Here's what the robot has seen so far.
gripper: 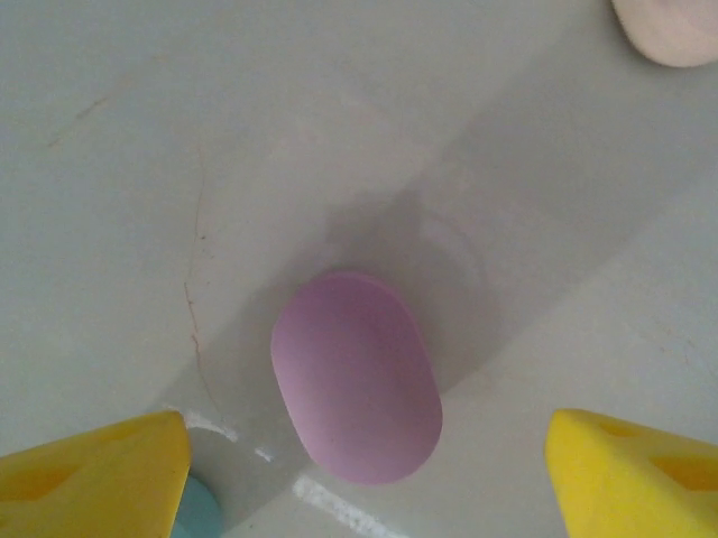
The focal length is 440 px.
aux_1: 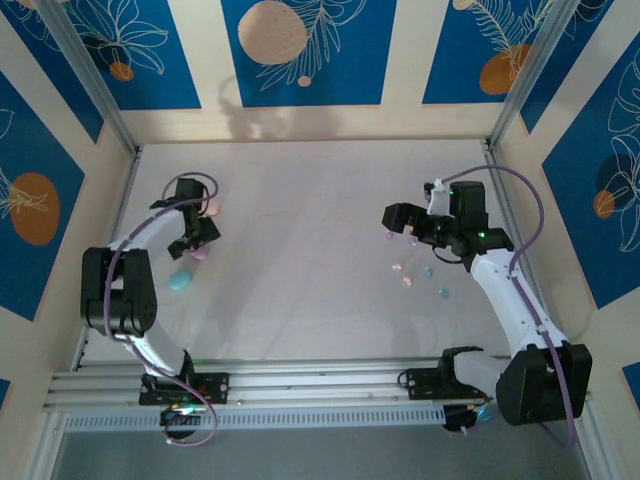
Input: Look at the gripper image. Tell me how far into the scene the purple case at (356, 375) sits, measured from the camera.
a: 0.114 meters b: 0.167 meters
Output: a
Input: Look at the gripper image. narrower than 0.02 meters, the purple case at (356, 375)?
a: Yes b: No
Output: b
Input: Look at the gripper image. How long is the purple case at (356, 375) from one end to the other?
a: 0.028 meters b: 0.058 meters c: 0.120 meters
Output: b
